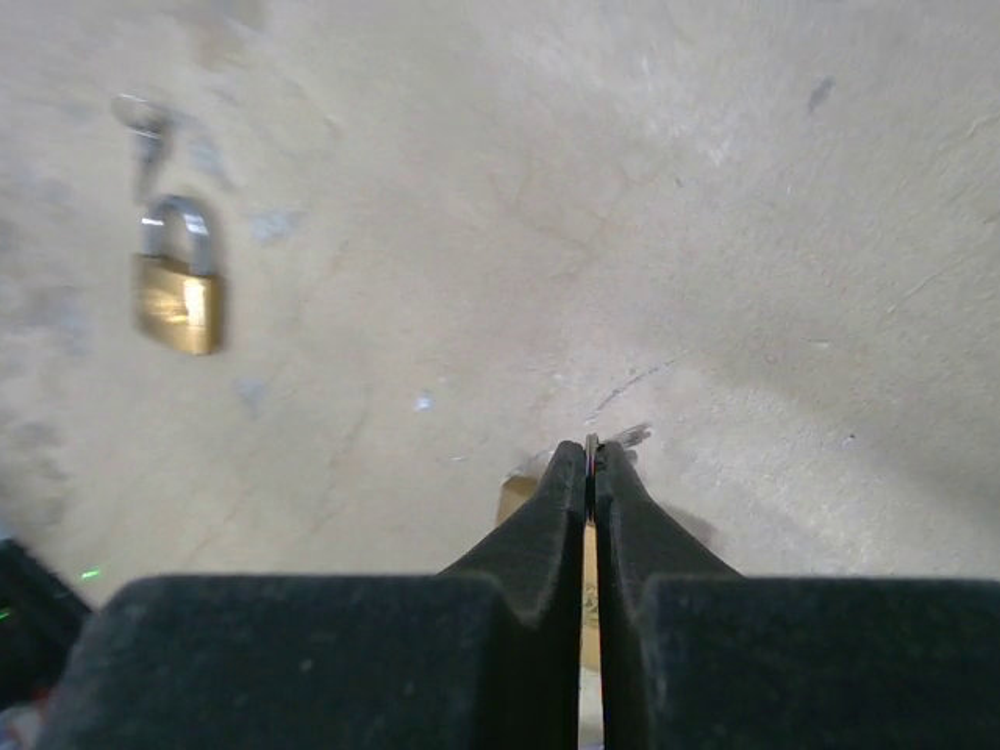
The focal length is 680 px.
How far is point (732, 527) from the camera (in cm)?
20.5
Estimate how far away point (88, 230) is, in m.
0.283
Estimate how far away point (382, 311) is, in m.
0.235
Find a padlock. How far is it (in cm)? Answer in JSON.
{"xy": [178, 285], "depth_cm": 25.5}
